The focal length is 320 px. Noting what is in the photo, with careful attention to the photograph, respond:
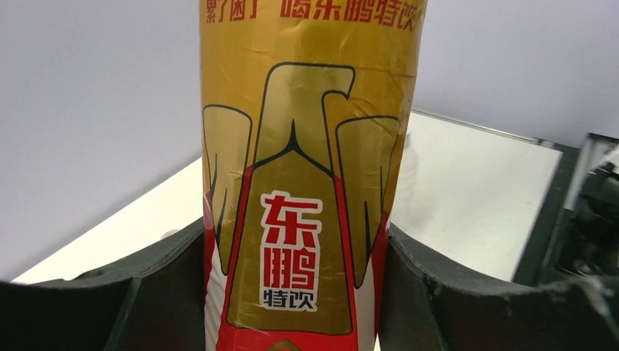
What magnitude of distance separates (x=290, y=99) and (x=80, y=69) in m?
0.636

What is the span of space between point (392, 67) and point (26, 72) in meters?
0.639

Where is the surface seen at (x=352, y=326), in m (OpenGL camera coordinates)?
(0.014, -0.045, -0.097)

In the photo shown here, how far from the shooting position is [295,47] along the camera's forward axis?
0.073 m

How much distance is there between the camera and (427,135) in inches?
30.14

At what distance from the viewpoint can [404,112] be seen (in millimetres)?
87

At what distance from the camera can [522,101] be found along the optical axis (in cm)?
72.2

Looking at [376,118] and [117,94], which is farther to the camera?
[117,94]

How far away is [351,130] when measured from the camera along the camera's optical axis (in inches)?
3.14

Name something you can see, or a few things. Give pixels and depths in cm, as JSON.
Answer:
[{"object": "reddish-brown bottle", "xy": [306, 168], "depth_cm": 8.2}]

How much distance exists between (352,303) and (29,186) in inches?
26.88

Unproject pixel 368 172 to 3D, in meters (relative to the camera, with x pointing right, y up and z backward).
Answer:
(0.016, 0.002, -0.085)

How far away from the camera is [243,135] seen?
0.082m

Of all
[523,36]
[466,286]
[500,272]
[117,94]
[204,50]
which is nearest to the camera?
[466,286]

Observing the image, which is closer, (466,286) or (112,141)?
(466,286)

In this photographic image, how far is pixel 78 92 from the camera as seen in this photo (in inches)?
21.89

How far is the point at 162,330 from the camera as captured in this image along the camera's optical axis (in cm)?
7.9

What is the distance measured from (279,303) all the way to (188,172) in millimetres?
725
